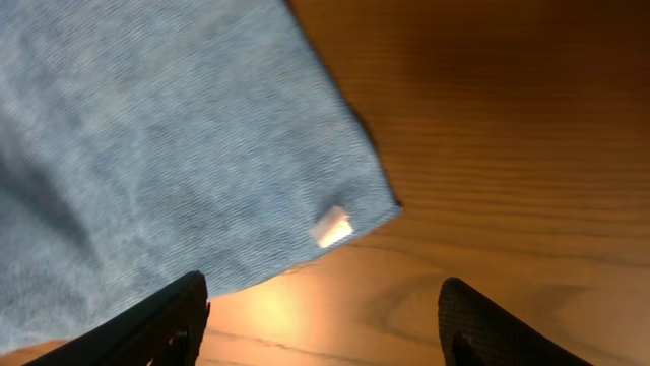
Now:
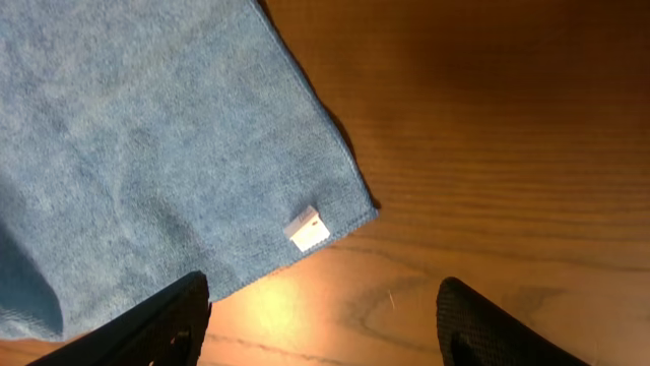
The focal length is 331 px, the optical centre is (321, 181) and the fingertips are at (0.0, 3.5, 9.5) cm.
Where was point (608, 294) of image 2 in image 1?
[631, 291]
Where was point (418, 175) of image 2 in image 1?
[437, 172]
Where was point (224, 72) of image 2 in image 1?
[247, 68]
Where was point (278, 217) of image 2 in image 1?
[299, 215]
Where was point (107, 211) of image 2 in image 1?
[121, 210]
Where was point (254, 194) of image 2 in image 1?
[275, 192]
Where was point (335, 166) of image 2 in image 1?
[359, 163]
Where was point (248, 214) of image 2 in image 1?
[268, 212]
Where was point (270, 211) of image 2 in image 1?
[292, 209]
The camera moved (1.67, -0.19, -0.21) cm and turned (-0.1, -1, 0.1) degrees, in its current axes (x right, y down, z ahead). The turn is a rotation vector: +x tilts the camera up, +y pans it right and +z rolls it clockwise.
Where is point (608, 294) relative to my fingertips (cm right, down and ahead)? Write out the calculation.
Same point in image 1: (631, 291)
Lens distortion: small
Without the rotation = (631, 291) rotated by (0.1, 1, -0.1) degrees = (642, 292)
Disparity in x = 642 − 608 = 34 px
Pixels from centre = 642 − 321 = 321 px
Depth = (focal length × move right − pixels from centre × move ahead) ÷ disparity = (331 × 1.67 − 321 × (-0.21)) ÷ 34 = (552.77 − (-67.41)) ÷ 34 = 620.18 ÷ 34 = 18.2 cm
Right of the camera ≈ 16.0 cm
Down from the camera ≈ 6.3 cm
Offset = (right, down, depth) − fingertips = (16.0, 6.3, 18.2) − (0.0, 3.5, 9.5) = (16.0, 2.8, 8.7) cm
Between the fingers? no
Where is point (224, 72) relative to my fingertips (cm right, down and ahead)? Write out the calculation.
Same point in image 1: (247, 68)
Lens distortion: small
Without the rotation = (247, 68) rotated by (0.1, 1, -0.1) degrees = (253, 68)
Disparity in x = 253 − 224 = 29 px
Pixels from centre = 253 − 321 = -68 px
Depth = (focal length × move right − pixels from centre × move ahead) ÷ disparity = (331 × 1.67 − (-68) × (-0.21)) ÷ 29 = (552.77 − 14.28) ÷ 29 = 538.49 ÷ 29 = 18.6 cm
Right of the camera = (x − centre x) × depth ÷ focal length = (224 − 321) × 18.6 ÷ 331 = -5.5 cm
Down from the camera = (y − centre y) × depth ÷ focal length = (72 − 181) × 18.6 ÷ 331 = -6.1 cm
Offset = (right, down, depth) − fingertips = (-5.5, -6.1, 18.6) − (0.0, 3.5, 9.5) = (-5.5, -9.6, 9.1) cm
Between the fingers? no
